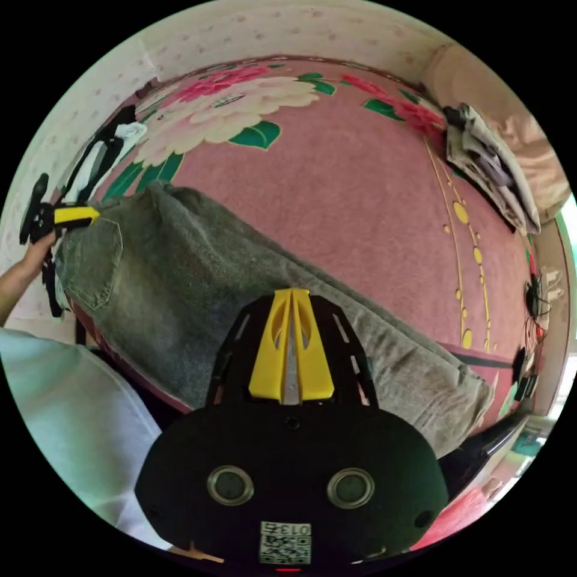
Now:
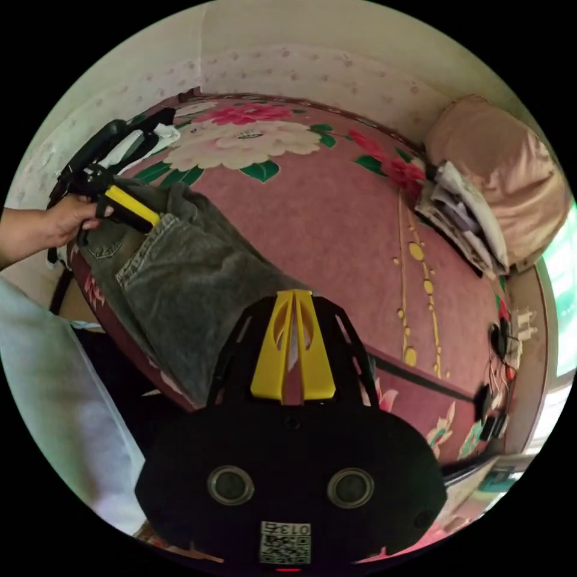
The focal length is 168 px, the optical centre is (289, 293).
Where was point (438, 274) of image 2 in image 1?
[483, 238]
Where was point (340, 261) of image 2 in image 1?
[393, 241]
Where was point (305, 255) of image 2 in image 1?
[351, 241]
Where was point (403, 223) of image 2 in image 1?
[441, 178]
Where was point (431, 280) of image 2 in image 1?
[479, 247]
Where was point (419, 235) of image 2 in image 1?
[458, 192]
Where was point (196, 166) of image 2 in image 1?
[173, 152]
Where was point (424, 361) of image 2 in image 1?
[478, 340]
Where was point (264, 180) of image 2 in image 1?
[266, 145]
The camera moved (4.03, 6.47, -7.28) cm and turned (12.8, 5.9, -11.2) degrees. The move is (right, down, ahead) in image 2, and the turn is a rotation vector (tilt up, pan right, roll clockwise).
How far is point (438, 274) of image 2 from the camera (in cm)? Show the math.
Match in image 1: (483, 238)
Lens distortion: too large to triangulate
Depth by eye ≈ 34.9 cm
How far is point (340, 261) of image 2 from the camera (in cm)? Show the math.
Match in image 1: (393, 241)
Lens distortion: too large to triangulate
Depth by eye ≈ 31.3 cm
